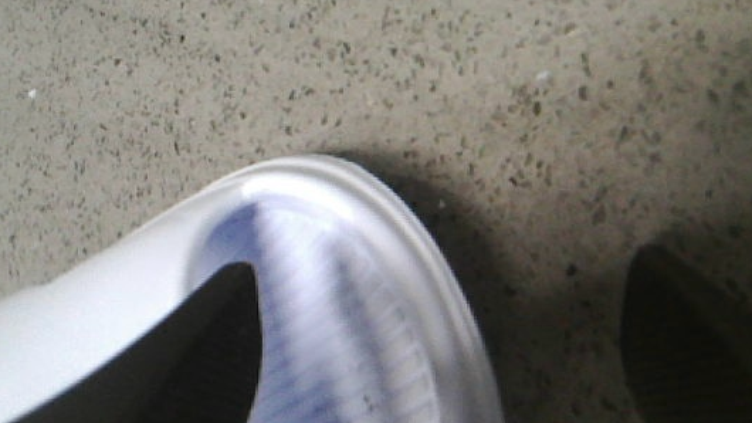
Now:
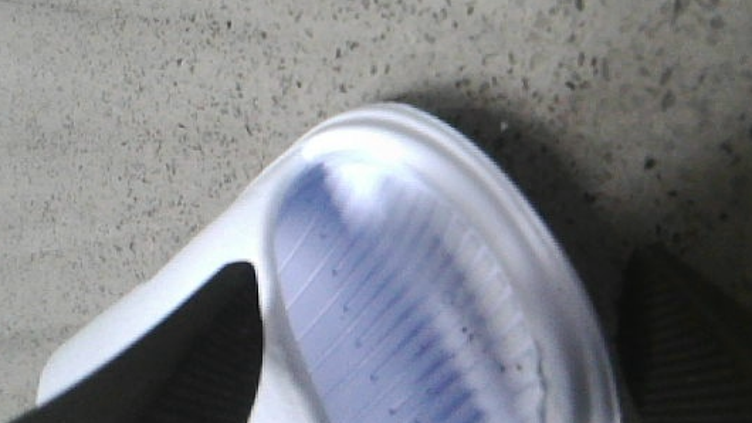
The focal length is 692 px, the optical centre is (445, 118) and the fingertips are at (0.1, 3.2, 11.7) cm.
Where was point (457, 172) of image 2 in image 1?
[399, 243]
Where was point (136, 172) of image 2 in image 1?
[39, 162]
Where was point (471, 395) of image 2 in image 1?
out of view
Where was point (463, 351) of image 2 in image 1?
[359, 420]
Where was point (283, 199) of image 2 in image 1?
[211, 229]
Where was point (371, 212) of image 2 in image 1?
[296, 261]
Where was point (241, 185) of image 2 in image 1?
[156, 202]
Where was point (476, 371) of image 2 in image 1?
out of view
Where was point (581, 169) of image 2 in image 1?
[507, 262]
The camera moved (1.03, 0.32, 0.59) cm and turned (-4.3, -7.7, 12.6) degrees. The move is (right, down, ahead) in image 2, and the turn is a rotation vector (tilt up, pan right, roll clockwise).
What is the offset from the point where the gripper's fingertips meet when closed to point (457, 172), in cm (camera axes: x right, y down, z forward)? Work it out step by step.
In image 1: (399, 243)
Lens distortion: small
Corrected for the turn = (399, 243) rotated by (4.3, 7.7, -12.6) degrees = (514, 187)
Disparity in x = 514 - 457 = 57 px
Pixels from centre = 514 - 445 = 69 px
Depth = (focal length * move right - pixels from centre * move ahead) / disparity = (692 * 1.03 - 69 * 0.59) / 57 = (712.76 - 40.71) / 57 = 672.05 / 57 = 11.8 cm
Right of the camera = (x - centre x) * depth / focal length = (457 - 445) * 11.8 / 692 = 0.2 cm
Down from the camera = (y - centre y) * depth / focal length = (172 - 118) * 11.8 / 692 = 0.9 cm
From the fingertips = (right, down, depth) - fingertips = (0.2, 0.9, 11.8) - (0.1, 3.2, 11.7) = (0.1, -2.3, 0.1) cm
Between the fingers? no
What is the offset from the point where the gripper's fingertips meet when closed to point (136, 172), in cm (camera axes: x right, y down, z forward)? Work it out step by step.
In image 1: (39, 162)
Lens distortion: small
Corrected for the turn = (39, 162) rotated by (4.3, 7.7, -12.6) degrees = (169, 181)
Disparity in x = 169 - 136 = 33 px
Pixels from centre = 169 - 445 = -276 px
Depth = (focal length * move right - pixels from centre * move ahead) / disparity = (692 * 1.03 - (-276) * 0.59) / 33 = (712.76 - (-162.84)) / 33 = 875.6 / 33 = 26.5 cm
Right of the camera = (x - centre x) * depth / focal length = (136 - 445) * 26.5 / 692 = -11.8 cm
Down from the camera = (y - centre y) * depth / focal length = (172 - 118) * 26.5 / 692 = 2.1 cm
From the fingertips = (right, down, depth) - fingertips = (-11.8, 2.1, 26.5) - (0.1, 3.2, 11.7) = (-11.9, -1.1, 14.8) cm
Between the fingers? no
